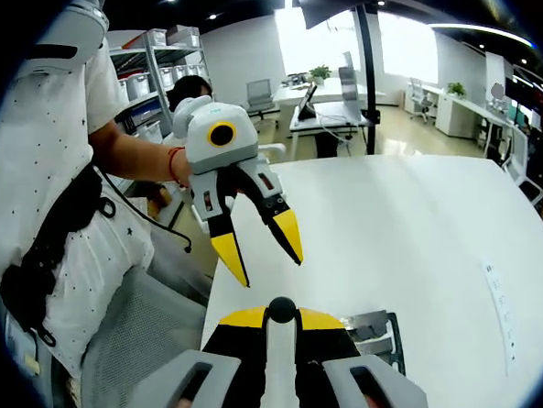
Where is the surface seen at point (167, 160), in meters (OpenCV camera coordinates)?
(-0.159, -0.067, 0.261)

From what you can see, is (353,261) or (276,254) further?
(276,254)

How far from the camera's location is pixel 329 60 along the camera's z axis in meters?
3.050

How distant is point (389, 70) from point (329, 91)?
2.616 m

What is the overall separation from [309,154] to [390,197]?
1.882 metres

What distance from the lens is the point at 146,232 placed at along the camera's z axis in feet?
0.912

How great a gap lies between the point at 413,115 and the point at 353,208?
13.083ft

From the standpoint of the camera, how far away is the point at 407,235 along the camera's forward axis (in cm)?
33.3

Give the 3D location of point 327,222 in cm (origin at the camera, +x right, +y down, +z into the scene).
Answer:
(12.2, 4.0, 41.3)

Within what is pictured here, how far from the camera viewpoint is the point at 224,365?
0.046 meters

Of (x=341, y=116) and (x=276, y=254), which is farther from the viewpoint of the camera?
(x=341, y=116)

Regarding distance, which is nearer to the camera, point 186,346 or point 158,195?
point 186,346

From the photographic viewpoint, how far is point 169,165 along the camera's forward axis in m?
0.258

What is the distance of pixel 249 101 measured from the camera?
3283 millimetres

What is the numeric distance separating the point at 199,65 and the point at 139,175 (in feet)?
9.354

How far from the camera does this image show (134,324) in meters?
0.203

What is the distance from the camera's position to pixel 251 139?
0.655 feet
